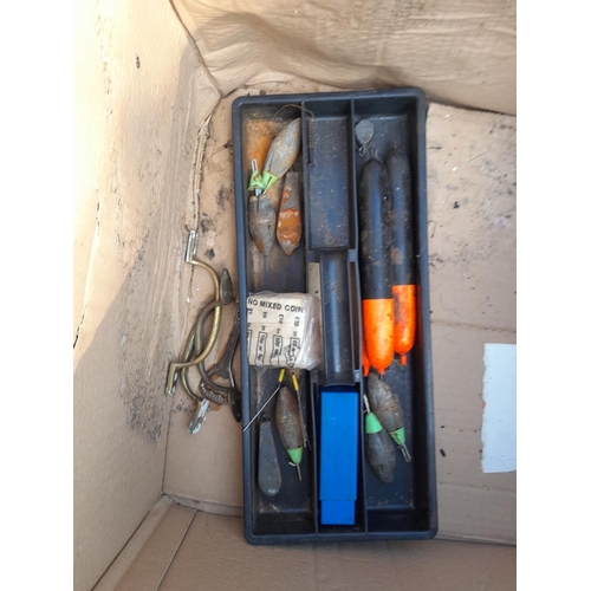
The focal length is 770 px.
The width across the black plastic tool tray works out to 17 cm.
The black plastic tool tray has a depth from the camera of 70 cm.
A ruler laid along the black plastic tool tray would read about 40 cm.
